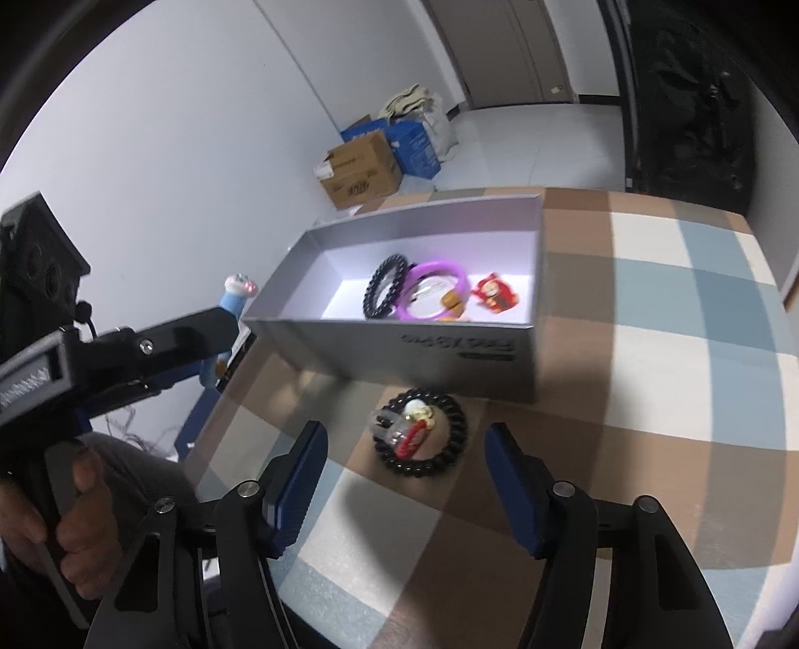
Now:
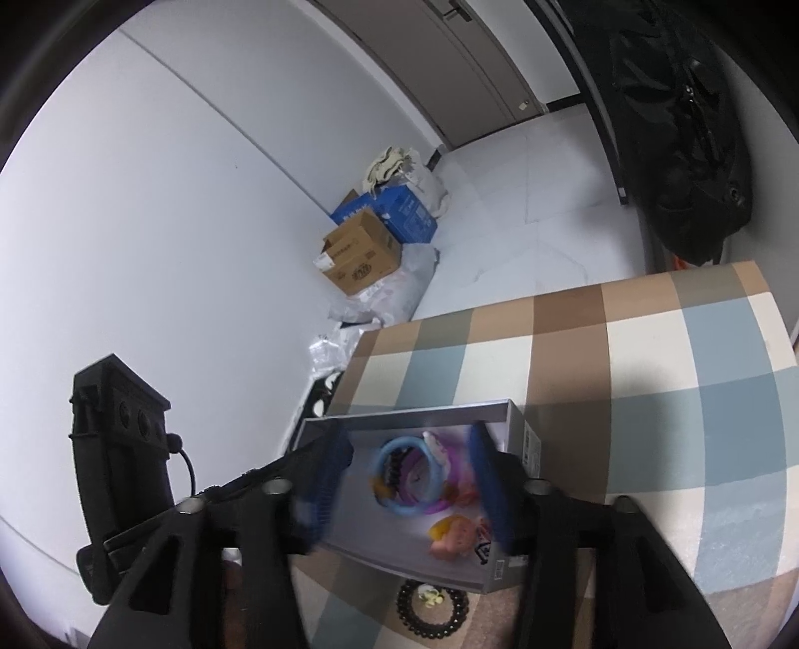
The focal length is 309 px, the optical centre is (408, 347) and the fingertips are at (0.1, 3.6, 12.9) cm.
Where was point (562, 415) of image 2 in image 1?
[568, 263]
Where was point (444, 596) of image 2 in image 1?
[437, 416]
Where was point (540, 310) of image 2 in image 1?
[551, 195]
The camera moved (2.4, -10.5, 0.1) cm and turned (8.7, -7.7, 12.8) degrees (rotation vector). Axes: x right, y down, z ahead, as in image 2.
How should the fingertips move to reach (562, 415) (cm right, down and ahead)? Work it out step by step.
In image 1: (568, 263)
Lens distortion: too large to triangulate
Depth ≈ 18.4 cm
Right of the camera ≈ 10.3 cm
Down from the camera ≈ 4.5 cm
Offset = (right, down, depth) - fingertips = (10.3, 4.5, 18.4) - (0.1, 3.6, 12.9) = (10.2, 0.9, 5.5) cm
Between the fingers? no
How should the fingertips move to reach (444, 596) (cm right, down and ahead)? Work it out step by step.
In image 1: (437, 416)
Lens distortion: too large to triangulate
Depth ≈ 15.2 cm
Right of the camera ≈ 2.4 cm
Down from the camera ≈ 16.4 cm
Offset = (right, down, depth) - fingertips = (2.4, 16.4, 15.2) - (0.1, 3.6, 12.9) = (2.3, 12.8, 2.3) cm
Between the fingers? no
